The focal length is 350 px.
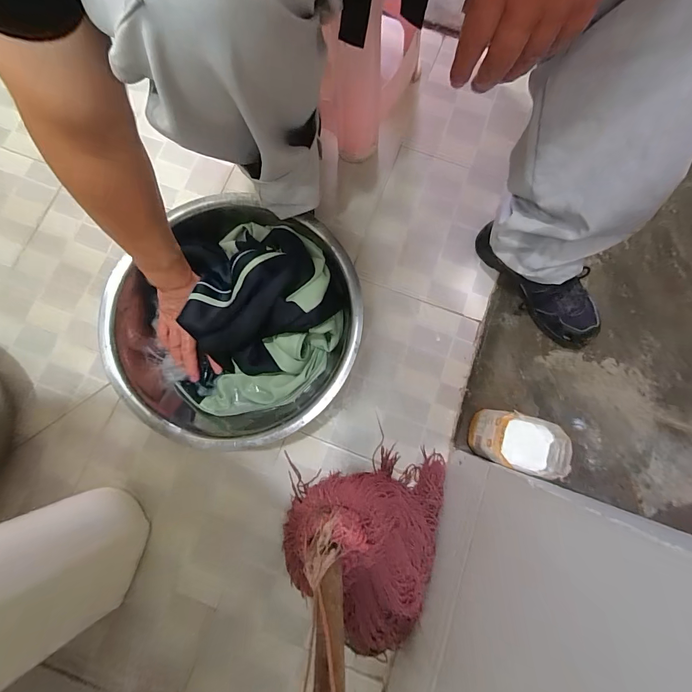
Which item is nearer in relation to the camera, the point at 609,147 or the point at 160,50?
the point at 160,50

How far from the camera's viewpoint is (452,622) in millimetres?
437

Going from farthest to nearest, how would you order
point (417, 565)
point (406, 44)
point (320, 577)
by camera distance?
point (406, 44) > point (417, 565) > point (320, 577)

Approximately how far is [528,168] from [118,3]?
1.402 feet

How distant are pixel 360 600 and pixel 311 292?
440 millimetres

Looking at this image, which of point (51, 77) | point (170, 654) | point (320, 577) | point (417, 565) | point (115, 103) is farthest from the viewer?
point (170, 654)

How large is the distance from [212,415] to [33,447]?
32.9 centimetres

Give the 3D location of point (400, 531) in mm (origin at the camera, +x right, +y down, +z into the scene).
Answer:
(78, 260, 507)

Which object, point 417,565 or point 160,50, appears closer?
point 160,50

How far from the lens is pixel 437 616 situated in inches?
18.80

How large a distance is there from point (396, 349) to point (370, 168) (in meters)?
0.371

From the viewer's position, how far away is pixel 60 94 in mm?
285

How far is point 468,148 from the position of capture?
0.690 metres

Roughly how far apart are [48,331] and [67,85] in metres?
0.506

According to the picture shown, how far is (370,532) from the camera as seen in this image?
508mm

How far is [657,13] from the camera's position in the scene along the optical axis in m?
0.257

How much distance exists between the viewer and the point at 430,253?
661 mm

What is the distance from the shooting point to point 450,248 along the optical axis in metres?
0.661

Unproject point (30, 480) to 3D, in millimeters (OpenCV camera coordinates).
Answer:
(-533, 225, 614)

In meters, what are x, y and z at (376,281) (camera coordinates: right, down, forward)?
(0.061, -0.125, 0.661)

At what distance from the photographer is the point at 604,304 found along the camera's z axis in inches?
25.88

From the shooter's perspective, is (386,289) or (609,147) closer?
(609,147)

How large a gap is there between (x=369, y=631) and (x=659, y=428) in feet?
1.935
